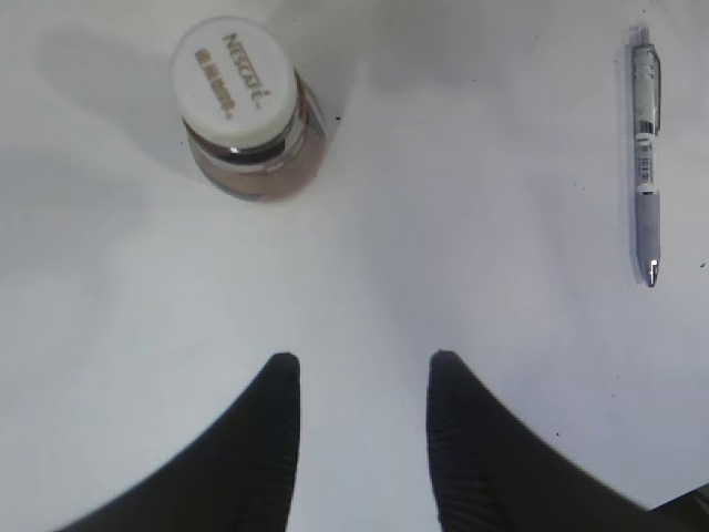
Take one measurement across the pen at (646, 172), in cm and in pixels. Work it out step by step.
True span ~ 14.7 cm
Edges: (646, 29), (646, 283)
Apparent span = 283 - 29 = 254 px
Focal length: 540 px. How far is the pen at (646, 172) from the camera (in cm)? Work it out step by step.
Depth = focal length * true span / apparent span = 540 * 14.7 / 254 = 31.3 cm
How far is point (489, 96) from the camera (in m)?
0.312
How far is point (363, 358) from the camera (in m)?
0.315
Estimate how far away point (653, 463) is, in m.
0.336
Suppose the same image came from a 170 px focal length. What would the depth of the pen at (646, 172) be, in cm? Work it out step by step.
Depth = focal length * true span / apparent span = 170 * 14.7 / 254 = 9.8 cm
